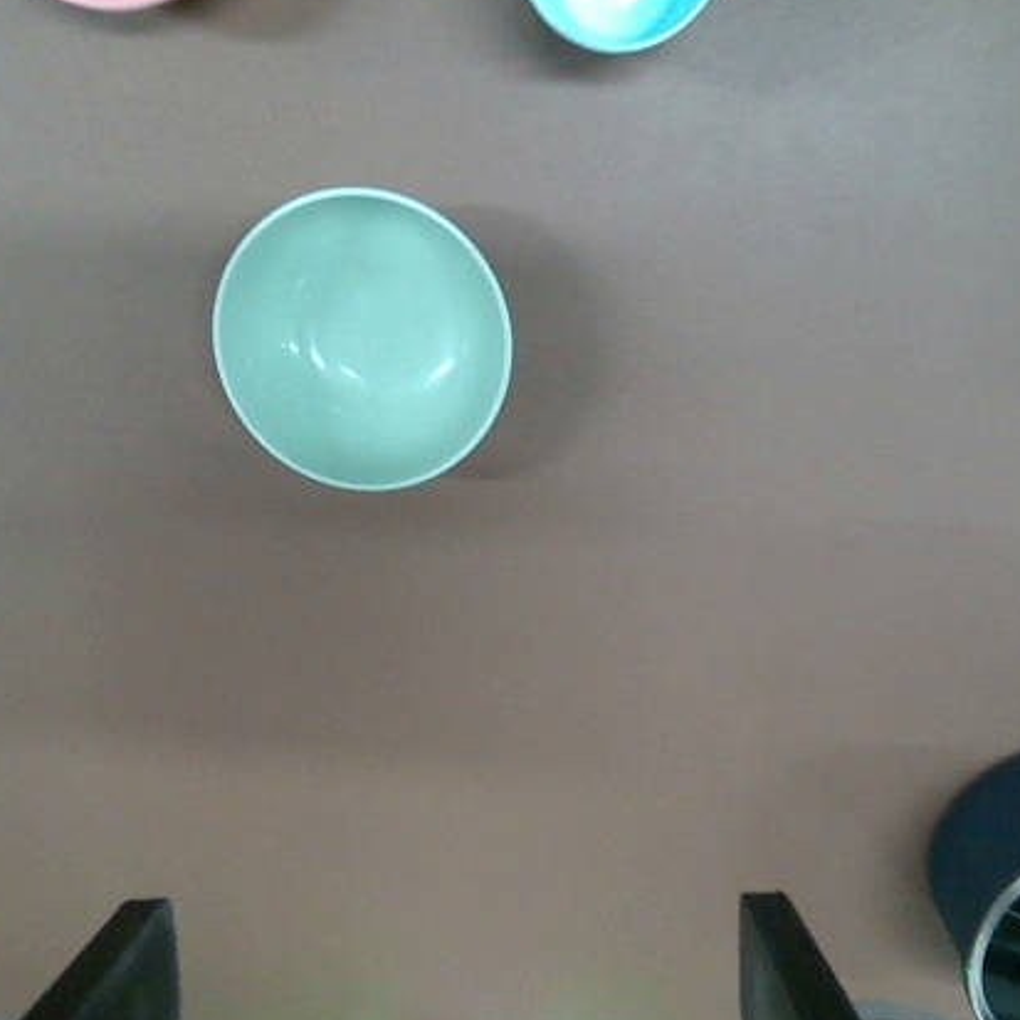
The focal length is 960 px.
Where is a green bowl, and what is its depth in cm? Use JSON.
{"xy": [361, 332], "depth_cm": 46.2}
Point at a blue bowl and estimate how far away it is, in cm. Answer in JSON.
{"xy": [603, 6], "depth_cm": 40.9}
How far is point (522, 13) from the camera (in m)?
0.418
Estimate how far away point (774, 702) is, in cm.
53.7
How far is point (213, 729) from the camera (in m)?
0.576
